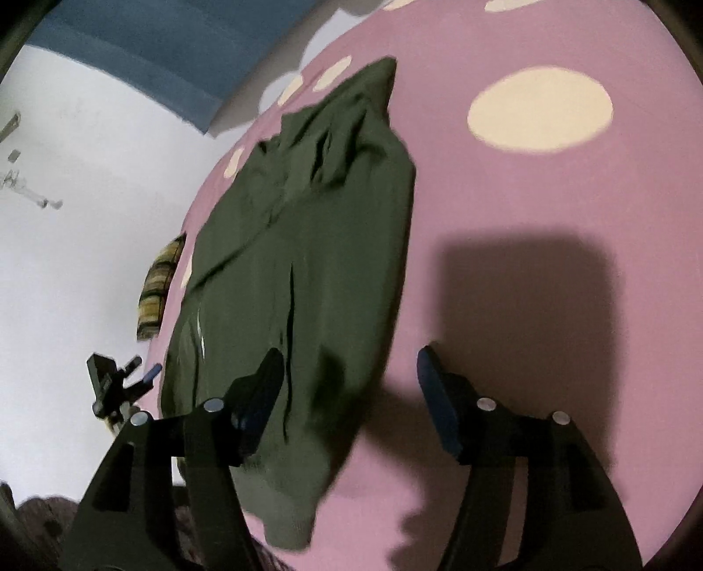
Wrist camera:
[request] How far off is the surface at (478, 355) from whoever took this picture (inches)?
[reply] 3.9 inches.
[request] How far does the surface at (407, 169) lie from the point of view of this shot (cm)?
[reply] 16.4 centimetres.
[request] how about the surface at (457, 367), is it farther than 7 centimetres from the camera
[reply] Yes.
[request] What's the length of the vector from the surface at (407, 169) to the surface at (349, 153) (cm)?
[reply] 6.7 centimetres.
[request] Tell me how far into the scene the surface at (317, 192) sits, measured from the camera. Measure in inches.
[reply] 8.8 inches.
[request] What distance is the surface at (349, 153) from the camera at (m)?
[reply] 0.207 metres.
